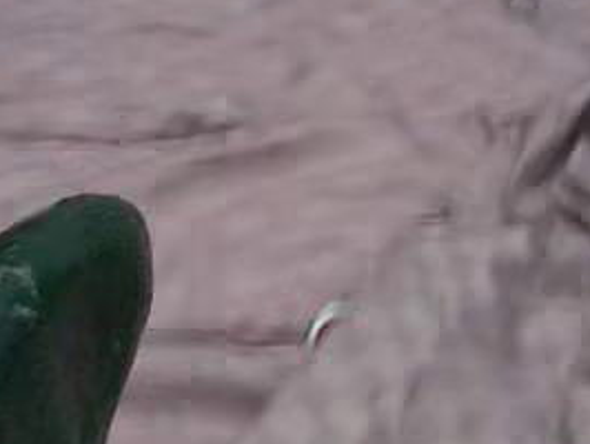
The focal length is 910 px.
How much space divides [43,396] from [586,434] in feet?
0.867

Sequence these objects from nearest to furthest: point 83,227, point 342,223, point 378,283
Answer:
point 83,227
point 378,283
point 342,223

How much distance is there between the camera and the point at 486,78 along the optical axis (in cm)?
47.4

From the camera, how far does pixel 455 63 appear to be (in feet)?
1.587

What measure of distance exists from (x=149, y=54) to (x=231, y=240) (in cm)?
15.1

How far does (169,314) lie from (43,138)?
13.0 centimetres

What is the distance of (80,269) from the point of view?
0.083m

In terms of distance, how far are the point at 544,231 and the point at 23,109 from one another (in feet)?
0.827

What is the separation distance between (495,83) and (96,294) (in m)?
0.411

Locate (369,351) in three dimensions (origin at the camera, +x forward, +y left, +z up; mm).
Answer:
(298, -25, -43)

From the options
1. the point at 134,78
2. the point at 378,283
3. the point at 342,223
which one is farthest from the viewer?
the point at 134,78

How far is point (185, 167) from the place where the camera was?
41.0 centimetres

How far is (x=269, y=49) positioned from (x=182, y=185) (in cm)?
12.1

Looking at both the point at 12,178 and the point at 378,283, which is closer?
the point at 378,283

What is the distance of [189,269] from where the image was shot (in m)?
0.363

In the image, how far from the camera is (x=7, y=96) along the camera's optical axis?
45.1 centimetres

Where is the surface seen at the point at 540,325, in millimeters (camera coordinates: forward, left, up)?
(332, -92, -39)

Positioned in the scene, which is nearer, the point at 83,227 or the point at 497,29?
the point at 83,227

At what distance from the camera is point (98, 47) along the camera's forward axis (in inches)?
19.02

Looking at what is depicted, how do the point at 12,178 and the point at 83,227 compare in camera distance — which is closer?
the point at 83,227

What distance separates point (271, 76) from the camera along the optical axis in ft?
1.539

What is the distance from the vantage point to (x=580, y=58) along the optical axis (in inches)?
19.20

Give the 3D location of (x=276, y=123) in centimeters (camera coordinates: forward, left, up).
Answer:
(43.7, 0.9, 4.8)
